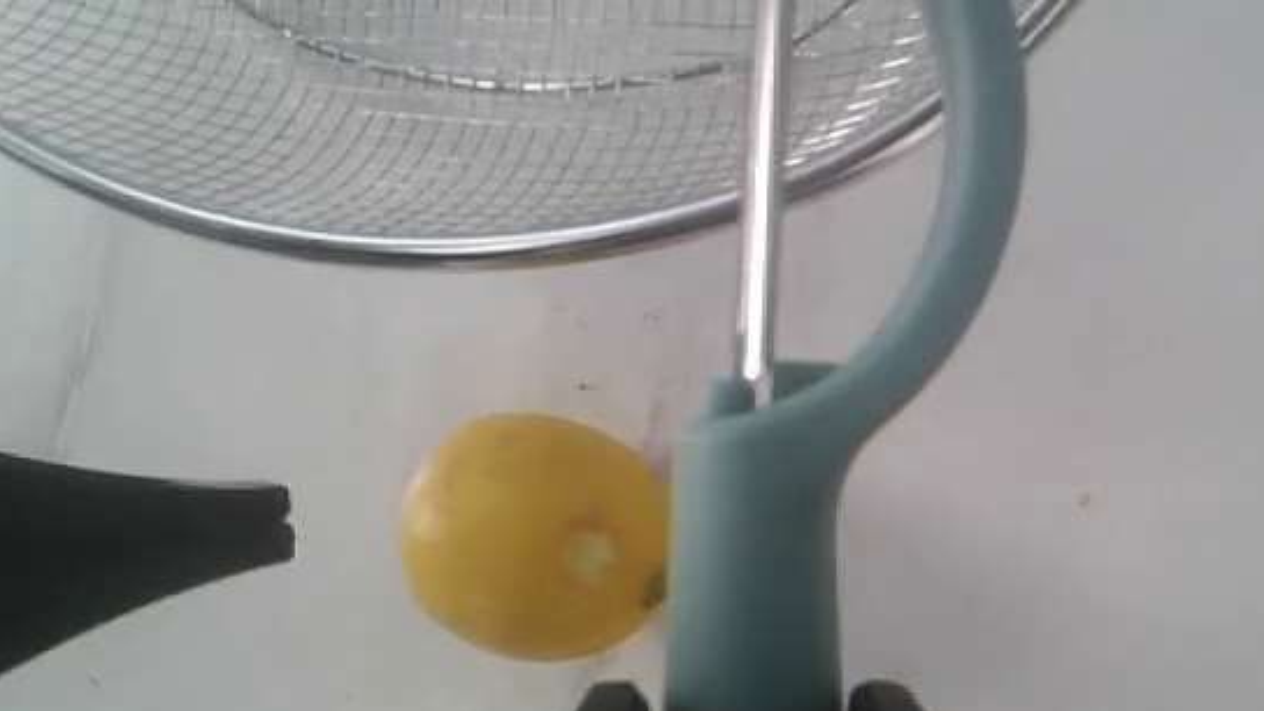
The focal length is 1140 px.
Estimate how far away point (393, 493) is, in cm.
31.3
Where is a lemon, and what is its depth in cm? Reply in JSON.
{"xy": [535, 537], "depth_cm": 24.9}
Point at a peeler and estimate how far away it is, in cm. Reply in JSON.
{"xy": [756, 582], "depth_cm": 10.8}
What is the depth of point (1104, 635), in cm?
26.0
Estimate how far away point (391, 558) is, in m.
0.32
